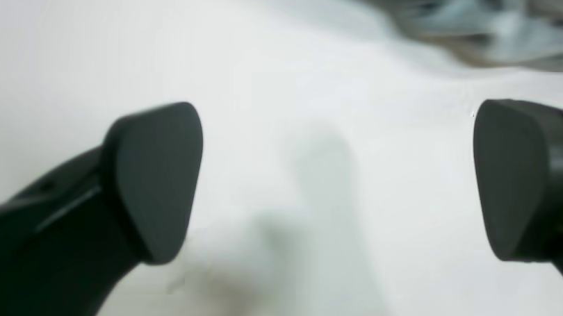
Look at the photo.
I need to know which of the spot at 64,23 and the spot at 422,201 is farther from the camera.
A) the spot at 422,201 B) the spot at 64,23
B)
Which of the spot at 382,97 and the spot at 74,9 is at the greater distance from the camera?
A) the spot at 382,97 B) the spot at 74,9
B)
The spot at 54,32 and the spot at 330,24: which of them is farther from the lens?
A) the spot at 330,24 B) the spot at 54,32
B)
